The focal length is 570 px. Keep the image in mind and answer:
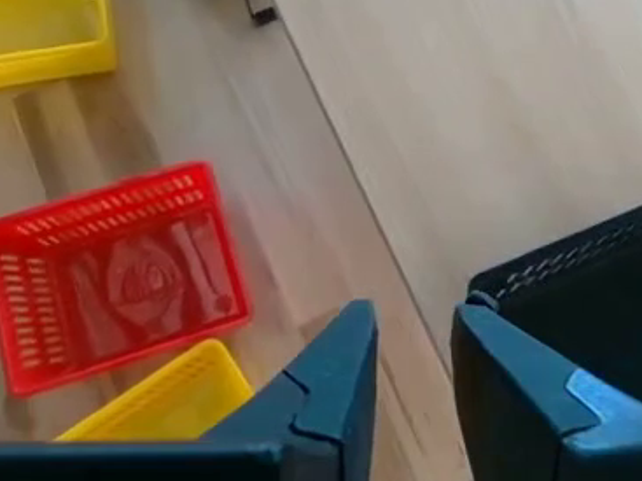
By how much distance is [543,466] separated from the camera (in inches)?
2.55

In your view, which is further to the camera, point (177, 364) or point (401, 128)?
point (177, 364)

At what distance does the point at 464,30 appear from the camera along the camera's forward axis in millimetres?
290

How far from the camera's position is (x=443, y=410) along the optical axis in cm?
39.8

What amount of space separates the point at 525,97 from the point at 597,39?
0.176ft

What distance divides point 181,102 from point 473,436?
403 mm

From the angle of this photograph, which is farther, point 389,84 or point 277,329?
point 277,329

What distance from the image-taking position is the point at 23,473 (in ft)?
0.118

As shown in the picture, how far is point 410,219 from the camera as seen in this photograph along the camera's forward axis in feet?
0.892

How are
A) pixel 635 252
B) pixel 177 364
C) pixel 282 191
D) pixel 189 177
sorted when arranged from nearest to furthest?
pixel 635 252, pixel 177 364, pixel 189 177, pixel 282 191

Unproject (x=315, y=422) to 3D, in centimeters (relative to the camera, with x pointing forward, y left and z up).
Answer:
(6.2, 0.0, -2.0)

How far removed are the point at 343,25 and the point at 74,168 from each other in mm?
251

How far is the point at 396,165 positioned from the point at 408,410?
0.655 ft

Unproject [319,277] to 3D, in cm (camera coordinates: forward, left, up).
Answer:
(41.7, 0.0, -2.7)

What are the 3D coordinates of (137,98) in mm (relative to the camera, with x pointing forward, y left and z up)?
(445, 141, 110)

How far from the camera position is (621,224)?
220 millimetres

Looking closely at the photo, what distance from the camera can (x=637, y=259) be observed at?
0.266m

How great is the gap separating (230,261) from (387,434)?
16.2 centimetres

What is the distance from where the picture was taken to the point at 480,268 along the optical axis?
0.267 m

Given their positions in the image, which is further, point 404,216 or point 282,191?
point 282,191

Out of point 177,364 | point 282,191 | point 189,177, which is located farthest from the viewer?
point 282,191

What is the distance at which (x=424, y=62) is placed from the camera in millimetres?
287

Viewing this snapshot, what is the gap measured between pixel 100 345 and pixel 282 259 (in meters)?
0.140
